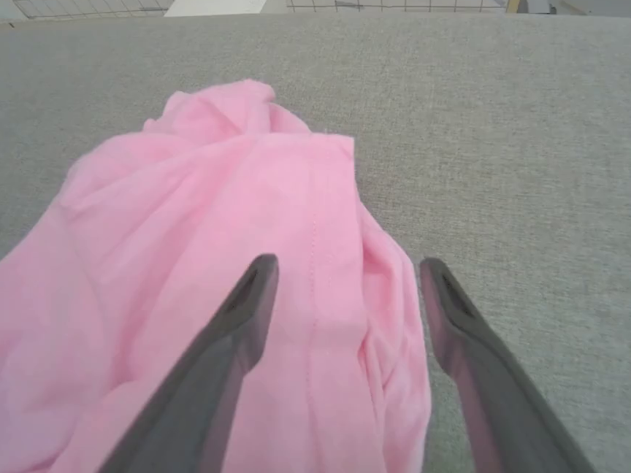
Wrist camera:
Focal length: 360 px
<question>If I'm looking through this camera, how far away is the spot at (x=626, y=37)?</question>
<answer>Roughly 20.9 centimeters.</answer>
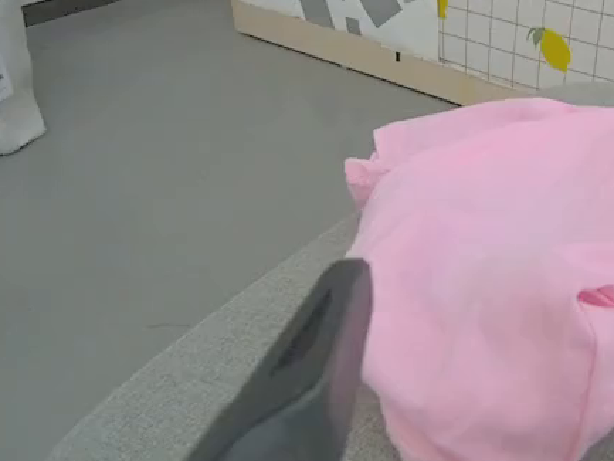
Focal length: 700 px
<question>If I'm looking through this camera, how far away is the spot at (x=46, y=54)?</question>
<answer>Roughly 170.9 centimeters.</answer>
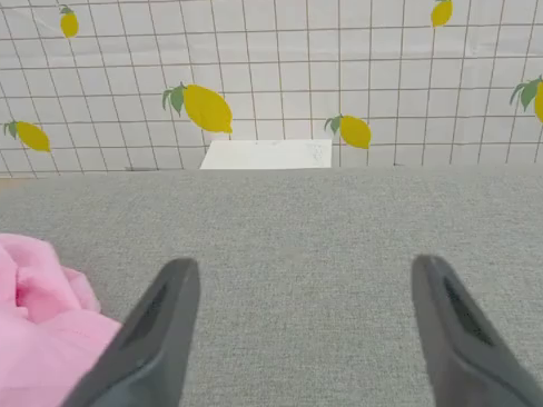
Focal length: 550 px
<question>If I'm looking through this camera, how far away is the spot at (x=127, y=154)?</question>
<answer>Roughly 103.3 centimeters.</answer>
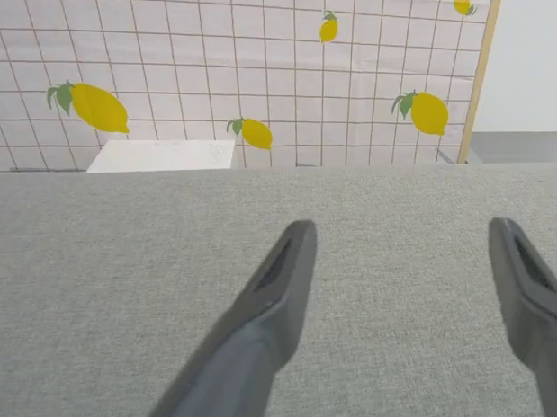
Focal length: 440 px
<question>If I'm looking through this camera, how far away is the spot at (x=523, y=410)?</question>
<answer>Roughly 16.6 centimeters.</answer>
